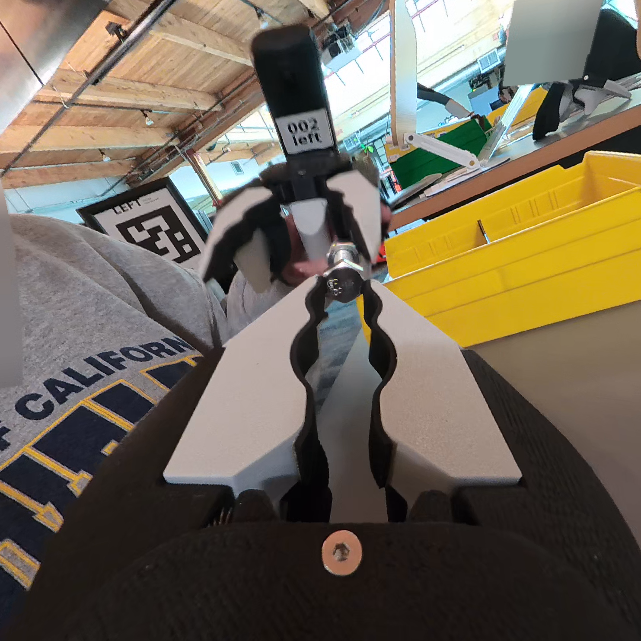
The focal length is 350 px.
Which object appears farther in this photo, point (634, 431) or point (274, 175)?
point (274, 175)

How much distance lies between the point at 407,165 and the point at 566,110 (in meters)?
0.46

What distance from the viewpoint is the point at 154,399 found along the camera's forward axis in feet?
0.92

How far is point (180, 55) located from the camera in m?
4.53

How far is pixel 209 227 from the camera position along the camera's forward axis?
87.12 inches

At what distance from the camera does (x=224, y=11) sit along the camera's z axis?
13.873 feet

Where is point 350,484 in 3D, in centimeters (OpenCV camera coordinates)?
(2.5, 12.8, 27.6)

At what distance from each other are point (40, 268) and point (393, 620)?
0.36 metres

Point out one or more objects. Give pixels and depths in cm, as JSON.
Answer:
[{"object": "silver bolt", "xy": [340, 283], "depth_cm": 14.3}, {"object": "nut", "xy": [345, 255], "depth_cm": 15.2}, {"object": "brown table", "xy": [613, 457], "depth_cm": 18.9}]

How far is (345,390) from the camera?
0.41 meters

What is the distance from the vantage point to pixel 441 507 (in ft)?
0.19

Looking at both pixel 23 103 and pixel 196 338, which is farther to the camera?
pixel 23 103

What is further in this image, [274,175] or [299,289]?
[274,175]

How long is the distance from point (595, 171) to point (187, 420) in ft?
1.66

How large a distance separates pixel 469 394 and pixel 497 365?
0.26 m

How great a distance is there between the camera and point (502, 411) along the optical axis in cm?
7.4

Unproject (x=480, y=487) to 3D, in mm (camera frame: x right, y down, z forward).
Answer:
(29, 30, 62)

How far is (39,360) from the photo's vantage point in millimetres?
265
